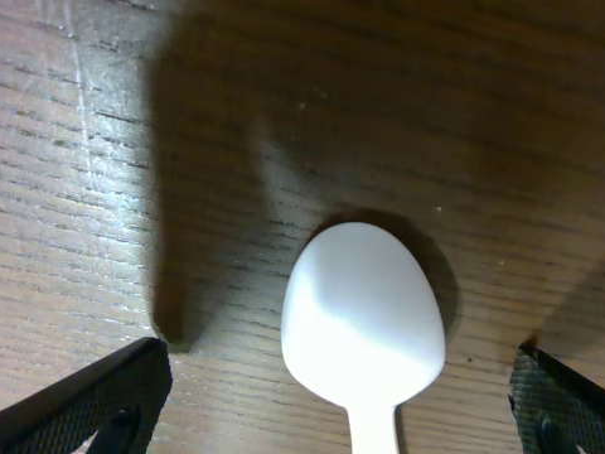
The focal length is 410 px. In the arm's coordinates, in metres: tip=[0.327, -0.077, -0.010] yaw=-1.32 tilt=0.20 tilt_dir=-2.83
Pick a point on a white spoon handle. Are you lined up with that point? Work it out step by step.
White spoon handle: at (372, 423)
Spot straight below the gripper: (335, 375)
Error right in the image ≈ 0.010 m
Error up in the image ≈ -0.025 m
Image right, in the arm's axes = (cos(yaw), sin(yaw)) = (cos(-1.32), sin(-1.32)) = (0.248, -0.969)
Image up, in the arm's axes = (-sin(yaw), cos(yaw)) = (0.969, 0.248)
Move = error right × image right + error up × image up = 0.010 × (0.248, -0.969) + (-0.025) × (0.969, 0.248) = (-0.022, -0.016) m
Target = tip + move = (0.327, -0.077) + (-0.022, -0.016) = (0.305, -0.093) m
Distance to move = √((-0.022)² + (-0.016)²) = 0.027 m
Lined up (within 0.02 m)? 0.027 ≥ 0.02, so no
